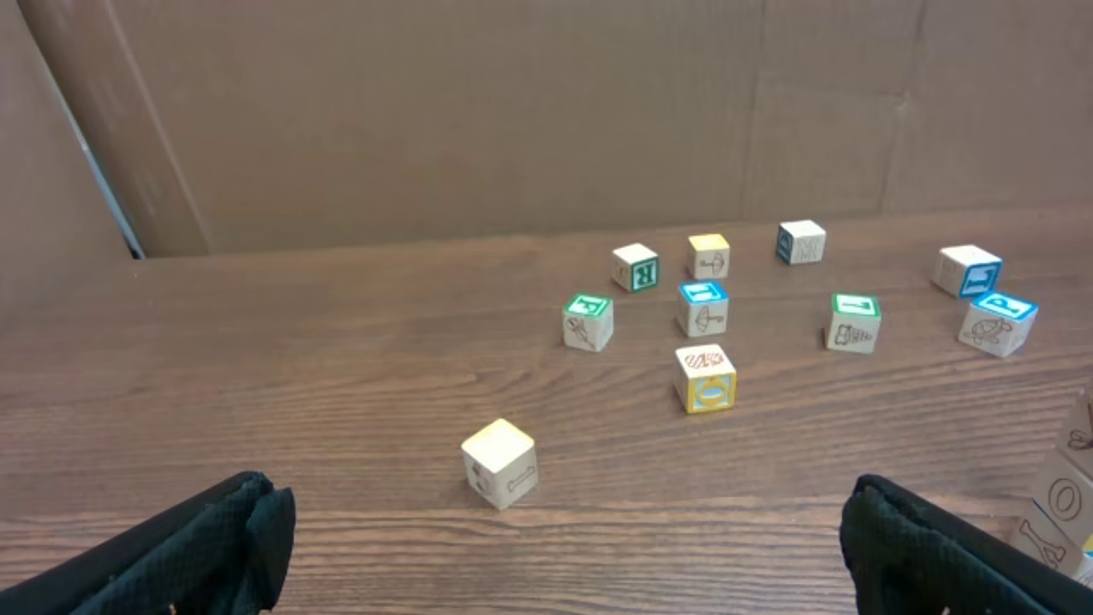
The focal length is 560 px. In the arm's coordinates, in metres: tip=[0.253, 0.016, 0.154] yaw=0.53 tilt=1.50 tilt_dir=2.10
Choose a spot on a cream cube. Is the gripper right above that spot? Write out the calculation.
Cream cube: pixel (497, 462)
Going straight down, the gripper lands: below the picture
Offset right in the picture ~ -0.034 m
Offset up in the picture ~ 0.146 m
Picture right, in the arm's axes = (cos(yaw), sin(yaw)) = (cos(0.53), sin(0.53)) = (0.863, 0.506)
Picture up, in the arm's axes = (-sin(yaw), cos(yaw)) = (-0.506, 0.863)
Move = offset right * picture right + offset up * picture up = -0.034 * (0.863, 0.506) + 0.146 * (-0.506, 0.863) = (-0.103, 0.109) m
New position = tip + move = (0.253, 0.016) + (-0.103, 0.109) = (0.150, 0.125) m
Distance to move = sqrt((-0.103)**2 + 0.109**2) = 0.150 m
Lined up (within 0.02 m)? 0.150 >= 0.02, so no
